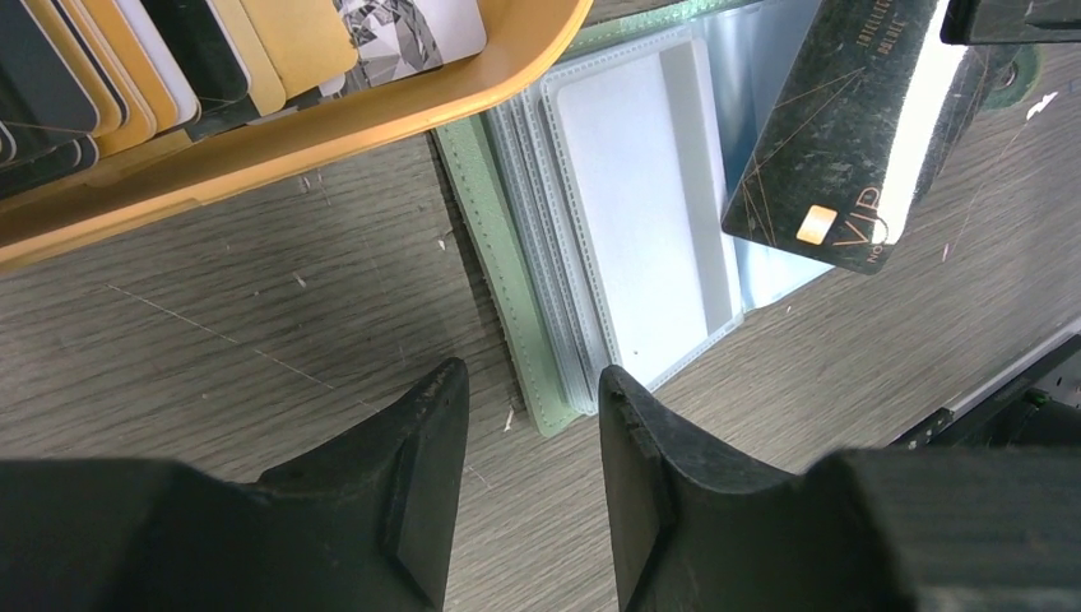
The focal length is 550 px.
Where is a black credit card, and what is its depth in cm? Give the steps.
Location: (830, 139)
Endpoints: (783, 84), (933, 176)
Apparent size = sqrt((933 - 783)**2 + (176 - 84)**2) = 176 px
True size ~ 4.9 cm
Distance = focal length * true size / apparent size = 550 * 4.9 / 176 = 15.3 cm
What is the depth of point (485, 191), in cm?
13.5
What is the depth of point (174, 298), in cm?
11.4
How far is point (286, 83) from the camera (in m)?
0.10
